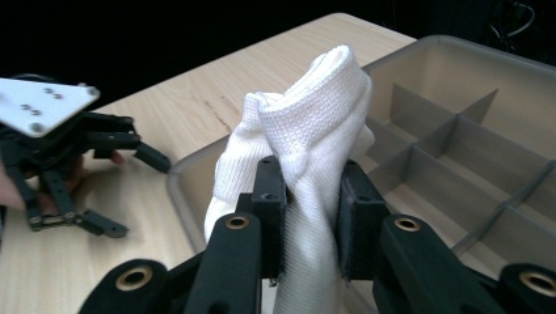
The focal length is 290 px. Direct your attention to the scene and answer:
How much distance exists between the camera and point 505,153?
23.1cm

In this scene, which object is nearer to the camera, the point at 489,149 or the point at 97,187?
the point at 489,149

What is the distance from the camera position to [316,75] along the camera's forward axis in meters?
0.09

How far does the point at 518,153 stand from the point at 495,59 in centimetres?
9.7

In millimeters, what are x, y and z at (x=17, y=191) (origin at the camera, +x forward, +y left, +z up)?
(232, 213, -28)

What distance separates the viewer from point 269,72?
44.1cm

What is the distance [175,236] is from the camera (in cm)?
26.8

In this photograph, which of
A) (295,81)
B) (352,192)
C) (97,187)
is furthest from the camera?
(295,81)

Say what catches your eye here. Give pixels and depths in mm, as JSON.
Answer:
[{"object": "white sock", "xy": [311, 124], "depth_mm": 86}, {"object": "divided bin", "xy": [460, 157], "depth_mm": 269}]

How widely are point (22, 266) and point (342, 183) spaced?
0.33 meters

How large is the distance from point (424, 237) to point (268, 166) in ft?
0.16

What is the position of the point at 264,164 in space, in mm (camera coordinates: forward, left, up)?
(95, 4, -2)

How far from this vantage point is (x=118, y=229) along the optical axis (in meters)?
0.26

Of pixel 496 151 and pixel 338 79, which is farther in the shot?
pixel 496 151

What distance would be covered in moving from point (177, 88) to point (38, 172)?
0.811 feet

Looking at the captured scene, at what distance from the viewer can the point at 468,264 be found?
0.21 metres

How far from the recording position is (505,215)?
19.1 cm

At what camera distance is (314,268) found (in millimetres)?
80
